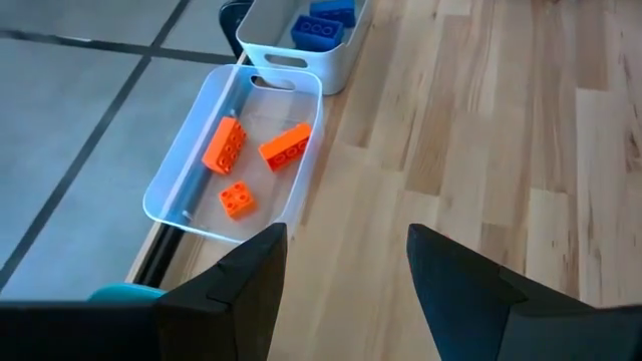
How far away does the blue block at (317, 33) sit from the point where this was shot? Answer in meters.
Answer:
About 0.430 meters from the camera.
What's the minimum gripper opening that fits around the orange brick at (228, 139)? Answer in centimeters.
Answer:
roughly 3.8 centimeters
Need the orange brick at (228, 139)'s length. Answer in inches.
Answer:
2.6 inches end to end.
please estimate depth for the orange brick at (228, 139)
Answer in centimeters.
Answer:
Looks like 39.0 centimeters.
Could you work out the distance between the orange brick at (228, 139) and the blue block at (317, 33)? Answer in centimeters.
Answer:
About 18.6 centimeters.
